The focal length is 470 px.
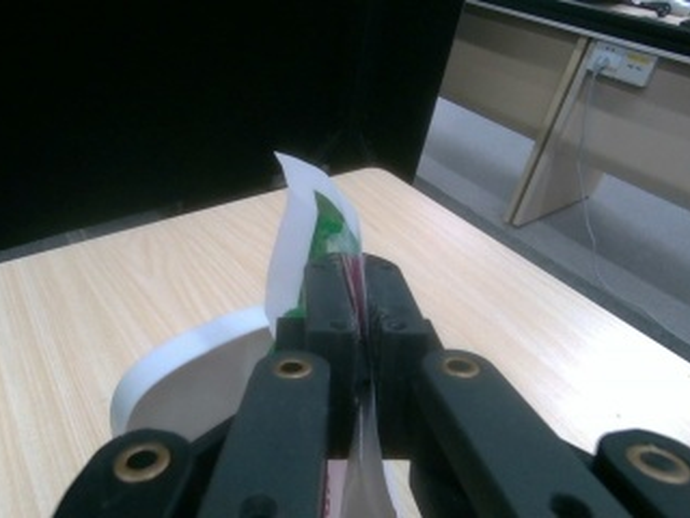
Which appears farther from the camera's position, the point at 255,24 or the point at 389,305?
the point at 255,24

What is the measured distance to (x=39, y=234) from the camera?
95.0 cm

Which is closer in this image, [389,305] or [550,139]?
[389,305]

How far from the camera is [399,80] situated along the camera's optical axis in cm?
138.9

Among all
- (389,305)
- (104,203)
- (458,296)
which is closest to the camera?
(389,305)

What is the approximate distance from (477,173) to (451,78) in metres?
0.496

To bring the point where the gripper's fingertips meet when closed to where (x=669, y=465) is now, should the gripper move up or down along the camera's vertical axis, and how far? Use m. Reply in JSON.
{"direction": "down", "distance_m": 0.018}

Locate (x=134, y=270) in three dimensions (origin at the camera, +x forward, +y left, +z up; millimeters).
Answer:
(423, 197, -11)

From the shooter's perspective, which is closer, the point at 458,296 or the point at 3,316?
the point at 3,316

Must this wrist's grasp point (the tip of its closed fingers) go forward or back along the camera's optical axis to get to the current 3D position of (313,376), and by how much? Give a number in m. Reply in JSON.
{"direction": "back", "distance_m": 0.045}

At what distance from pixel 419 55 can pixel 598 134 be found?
2.265 feet

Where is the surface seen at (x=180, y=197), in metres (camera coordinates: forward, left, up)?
(1.135, 0.410, 0.153)

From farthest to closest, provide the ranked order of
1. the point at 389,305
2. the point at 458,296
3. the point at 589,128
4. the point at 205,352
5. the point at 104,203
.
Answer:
the point at 589,128
the point at 104,203
the point at 458,296
the point at 205,352
the point at 389,305

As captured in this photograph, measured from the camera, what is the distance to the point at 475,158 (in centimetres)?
239.8

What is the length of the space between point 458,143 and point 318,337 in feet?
8.506

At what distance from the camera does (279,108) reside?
1.219 m

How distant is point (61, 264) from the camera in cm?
41.5

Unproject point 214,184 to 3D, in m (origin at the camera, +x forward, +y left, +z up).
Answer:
(1.187, 0.337, 0.192)

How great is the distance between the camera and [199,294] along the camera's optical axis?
1.353ft

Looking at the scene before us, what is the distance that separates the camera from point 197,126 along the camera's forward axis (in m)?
1.077

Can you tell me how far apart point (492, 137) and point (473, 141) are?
0.136m

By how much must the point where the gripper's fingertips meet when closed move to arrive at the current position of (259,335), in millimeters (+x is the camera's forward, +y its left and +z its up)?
(42, 27, -19)

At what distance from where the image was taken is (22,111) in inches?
32.24

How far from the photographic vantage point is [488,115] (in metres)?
1.869

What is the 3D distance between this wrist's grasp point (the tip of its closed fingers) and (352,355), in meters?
0.035

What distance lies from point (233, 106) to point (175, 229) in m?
0.730

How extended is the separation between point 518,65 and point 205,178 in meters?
1.202
